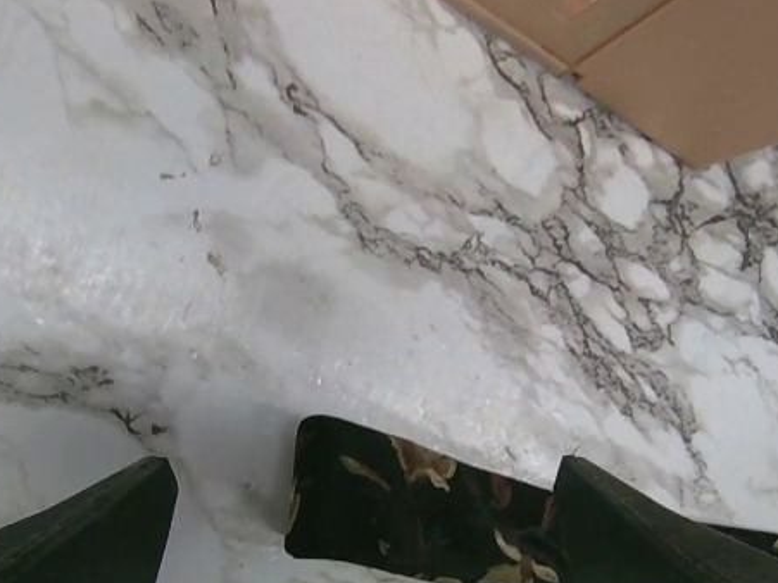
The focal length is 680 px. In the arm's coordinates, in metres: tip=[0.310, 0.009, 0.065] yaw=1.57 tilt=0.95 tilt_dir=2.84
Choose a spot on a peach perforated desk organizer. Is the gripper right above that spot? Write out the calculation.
Peach perforated desk organizer: at (725, 61)
Spot straight below the gripper: (337, 465)
Offset right in the image ≈ 0.112 m
Offset up in the image ≈ 0.114 m
Image right, in the arm's axes = (cos(yaw), sin(yaw)) = (cos(1.57), sin(1.57)) = (0.001, 1.000)
Image up, in the arm's axes = (-sin(yaw), cos(yaw)) = (-1.000, 0.001)
Move = offset right · image right + offset up · image up = 0.112 · (0.001, 1.000) + 0.114 · (-1.000, 0.001) = (-0.114, 0.112) m
Target = tip + move = (0.310, 0.009) + (-0.114, 0.112) = (0.196, 0.121) m
Length of the move = √((-0.114)² + 0.112²) = 0.160 m
Lined up (within 0.02 m)? 0.160 ≥ 0.02, so no
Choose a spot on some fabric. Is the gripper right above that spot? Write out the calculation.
Fabric: at (380, 501)
Spot straight below the gripper: (337, 465)
Offset right in the image ≈ 0.012 m
Offset up in the image ≈ -0.010 m
Image right, in the arm's axes = (cos(yaw), sin(yaw)) = (cos(1.57), sin(1.57)) = (0.001, 1.000)
Image up, in the arm's axes = (-sin(yaw), cos(yaw)) = (-1.000, 0.001)
Move = offset right · image right + offset up · image up = 0.012 · (0.001, 1.000) + (-0.010) · (-1.000, 0.001) = (0.010, 0.012) m
Target = tip + move = (0.310, 0.009) + (0.010, 0.012) = (0.320, 0.021) m
Length of the move = √(0.010² + 0.012²) = 0.016 m
Lined up (within 0.02 m)? 0.016 < 0.02, so yes
